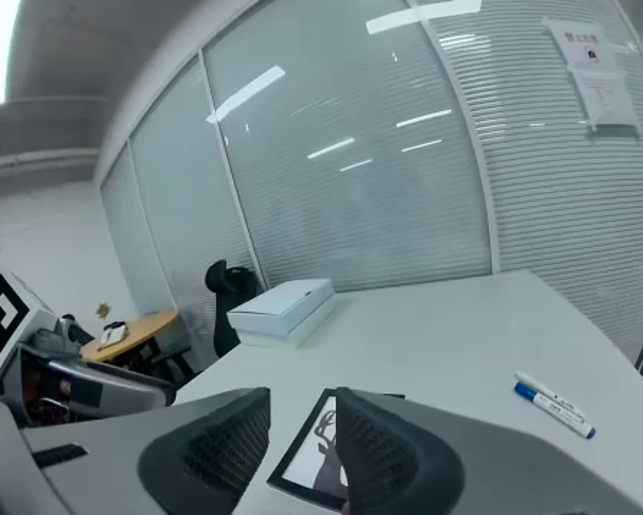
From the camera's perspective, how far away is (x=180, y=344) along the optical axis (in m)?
1.866

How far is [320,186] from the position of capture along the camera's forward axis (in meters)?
0.992

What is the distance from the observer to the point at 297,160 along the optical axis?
100.4 centimetres

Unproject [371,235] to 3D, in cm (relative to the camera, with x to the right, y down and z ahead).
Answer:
(21.7, -9.5, 95.2)

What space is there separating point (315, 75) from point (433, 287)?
1058 mm

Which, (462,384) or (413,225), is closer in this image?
(462,384)

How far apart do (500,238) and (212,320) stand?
183.7cm

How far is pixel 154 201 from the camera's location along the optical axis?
1519 millimetres

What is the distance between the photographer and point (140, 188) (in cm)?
158.1

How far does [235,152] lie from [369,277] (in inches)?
38.80

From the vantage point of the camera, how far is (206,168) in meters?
1.223

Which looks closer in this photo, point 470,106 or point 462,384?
point 462,384

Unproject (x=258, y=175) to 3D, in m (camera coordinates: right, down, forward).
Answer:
(-0.323, -0.439, 1.098)

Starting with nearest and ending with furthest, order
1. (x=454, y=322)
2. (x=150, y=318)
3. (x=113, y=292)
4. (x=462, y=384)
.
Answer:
(x=462, y=384)
(x=454, y=322)
(x=150, y=318)
(x=113, y=292)

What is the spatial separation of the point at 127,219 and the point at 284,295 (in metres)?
2.235

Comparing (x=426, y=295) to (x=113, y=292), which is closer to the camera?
(x=426, y=295)

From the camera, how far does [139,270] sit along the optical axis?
1.911 meters

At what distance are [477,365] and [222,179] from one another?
54.89 inches

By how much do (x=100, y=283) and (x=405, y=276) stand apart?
325.2 cm

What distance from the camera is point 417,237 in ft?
2.873

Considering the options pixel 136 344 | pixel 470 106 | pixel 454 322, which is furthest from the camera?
pixel 136 344

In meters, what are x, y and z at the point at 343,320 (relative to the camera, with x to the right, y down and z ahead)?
(0.078, 0.213, 0.718)

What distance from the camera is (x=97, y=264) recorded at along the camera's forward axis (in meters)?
1.931
